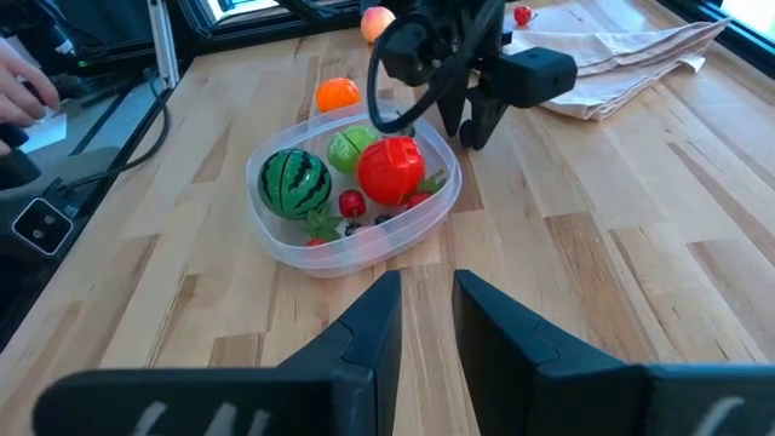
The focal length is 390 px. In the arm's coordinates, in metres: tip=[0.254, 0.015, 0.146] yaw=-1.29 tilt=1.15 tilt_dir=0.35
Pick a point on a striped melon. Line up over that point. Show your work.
Striped melon: pixel (294, 176)
Where the gripper would land: below the image
Offset right in the image ≈ -0.104 m
Offset up in the image ≈ 0.175 m
Image right, in the arm's axes = (cos(yaw), sin(yaw)) = (cos(-1.29), sin(-1.29)) = (0.277, -0.961)
Image up, in the arm's axes = (-sin(yaw), cos(yaw)) = (0.961, 0.277)
Move = offset right * image right + offset up * image up = -0.104 * (0.277, -0.961) + 0.175 * (0.961, 0.277) = (0.139, 0.148) m
New position = tip + move = (0.254, 0.015) + (0.139, 0.148) = (0.393, 0.163) m
Distance to move = sqrt(0.139^2 + 0.148^2) = 0.203 m
Lined up before moving (within 0.02 m)? 0.203 >= 0.02, so no
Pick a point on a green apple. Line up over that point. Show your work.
Green apple: pixel (348, 143)
Where the gripper would land: below the image
Offset right in the image ≈ -0.067 m
Offset up in the image ≈ 0.220 m
Image right, in the arm's axes = (cos(yaw), sin(yaw)) = (cos(-1.29), sin(-1.29)) = (0.277, -0.961)
Image up, in the arm's axes = (-sin(yaw), cos(yaw)) = (0.961, 0.277)
Move = offset right * image right + offset up * image up = -0.067 * (0.277, -0.961) + 0.220 * (0.961, 0.277) = (0.193, 0.125) m
New position = tip + move = (0.254, 0.015) + (0.193, 0.125) = (0.447, 0.140) m
Distance to move = sqrt(0.193^2 + 0.125^2) = 0.230 m
Lined up before moving (within 0.02 m)? 0.230 >= 0.02, so no
